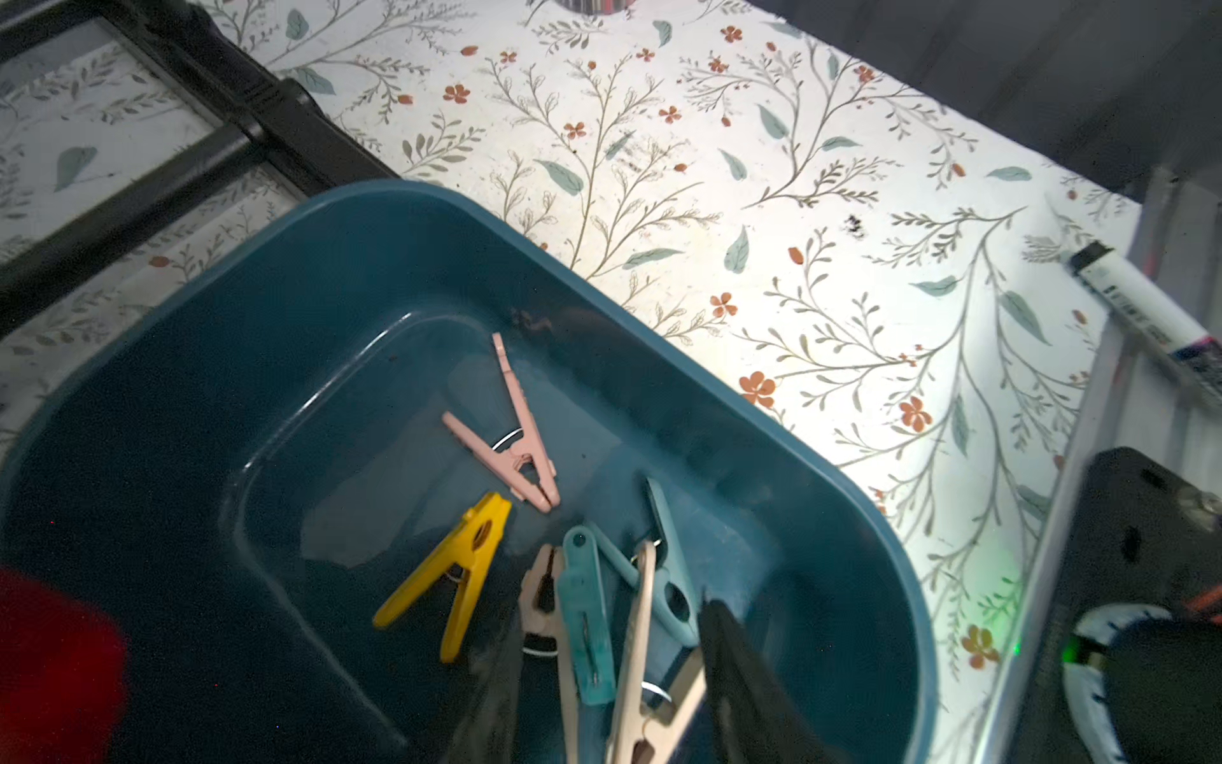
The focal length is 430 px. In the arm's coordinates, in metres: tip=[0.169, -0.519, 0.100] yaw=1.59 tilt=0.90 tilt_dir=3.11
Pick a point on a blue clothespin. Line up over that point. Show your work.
Blue clothespin: at (579, 584)
Where the gripper would land: (599, 611)
Offset right in the picture ≈ -0.008 m
Offset up in the picture ≈ 0.008 m
Picture right, in the arm's axes = (cos(yaw), sin(yaw)) = (cos(1.59), sin(1.59)) = (-0.019, 1.000)
Picture up, in the arm's axes = (-sin(yaw), cos(yaw)) = (-1.000, -0.019)
Move = offset right * picture right + offset up * picture up = -0.008 * (-0.019, 1.000) + 0.008 * (-1.000, -0.019) = (-0.008, -0.008) m
New position = tip + move = (0.169, -0.519) + (-0.008, -0.008) = (0.161, -0.527) m
Distance to move = sqrt((-0.008)^2 + (-0.008)^2) = 0.011 m
Already lined up (within 0.02 m)? 0.011 < 0.02, so yes
